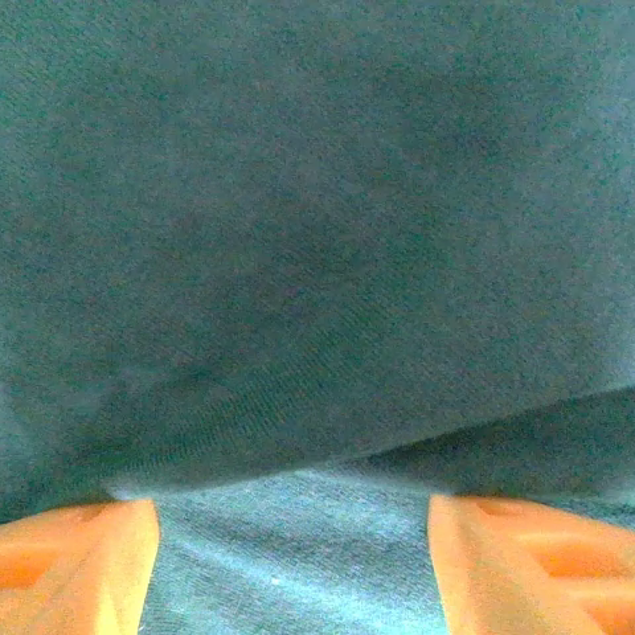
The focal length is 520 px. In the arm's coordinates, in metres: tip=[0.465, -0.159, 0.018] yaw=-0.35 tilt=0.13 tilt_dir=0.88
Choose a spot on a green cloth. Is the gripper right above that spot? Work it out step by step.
Green cloth: at (282, 270)
Spot straight below the gripper: (289, 506)
Offset right in the image ≈ 0.000 m
Offset up in the image ≈ 0.045 m
Image right, in the arm's axes = (cos(yaw), sin(yaw)) = (cos(-0.35), sin(-0.35)) = (0.939, -0.343)
Image up, in the arm's axes = (-sin(yaw), cos(yaw)) = (0.343, 0.939)
Move = offset right × image right + offset up × image up = 0.000 × (0.939, -0.343) + 0.045 × (0.343, 0.939) = (0.015, 0.042) m
New position = tip + move = (0.465, -0.159) + (0.015, 0.042) = (0.480, -0.117) m
Distance to move = √(0.015² + 0.042²) = 0.045 m
Lined up (within 0.02 m)? 0.045 ≥ 0.02, so no
